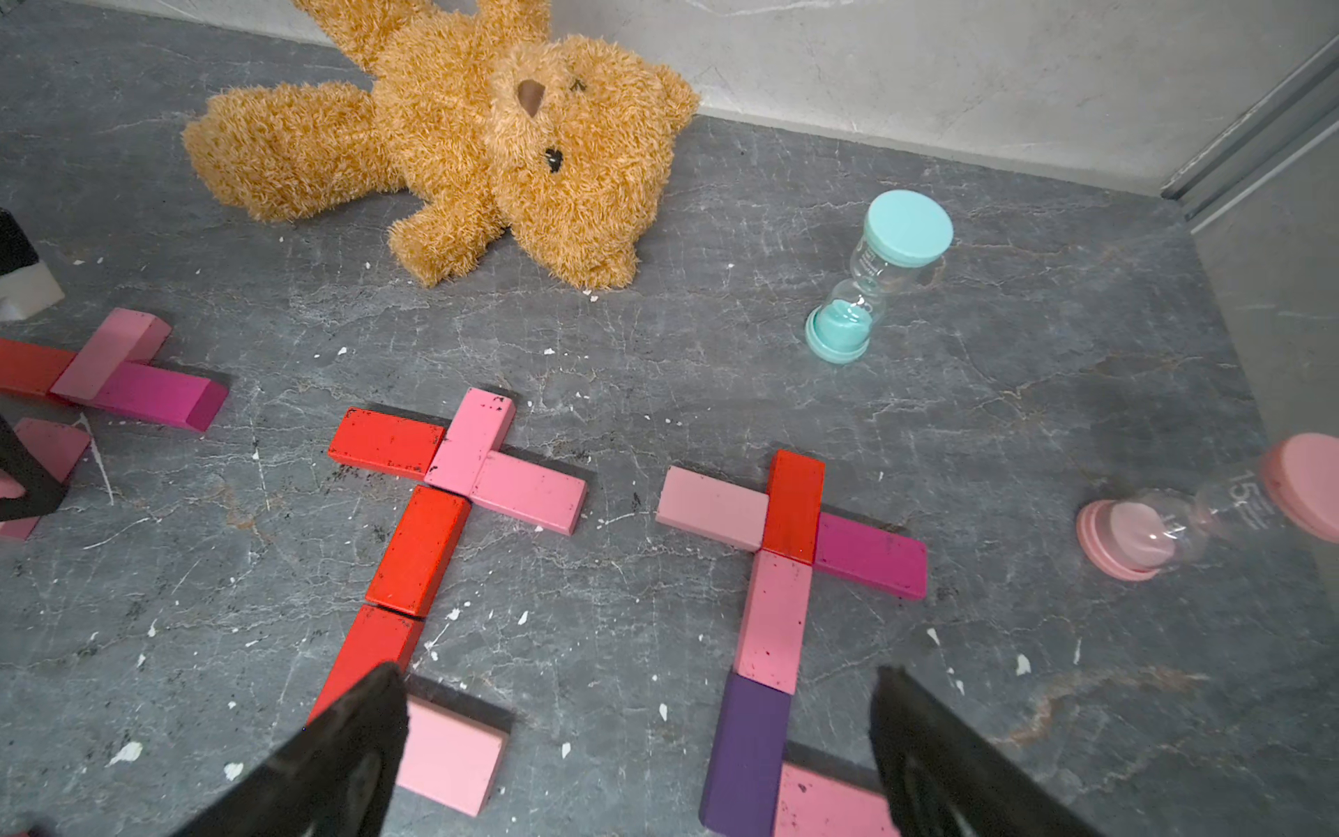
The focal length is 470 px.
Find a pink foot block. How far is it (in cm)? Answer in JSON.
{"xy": [708, 507], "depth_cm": 26.5}
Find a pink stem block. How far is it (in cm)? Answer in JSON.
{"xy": [523, 489], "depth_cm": 26.6}
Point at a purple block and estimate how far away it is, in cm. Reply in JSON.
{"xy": [750, 806], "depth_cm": 21.0}
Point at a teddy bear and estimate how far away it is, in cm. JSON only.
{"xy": [527, 132], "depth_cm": 26.9}
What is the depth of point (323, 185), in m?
0.32
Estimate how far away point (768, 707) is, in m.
0.23
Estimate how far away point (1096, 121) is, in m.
0.40
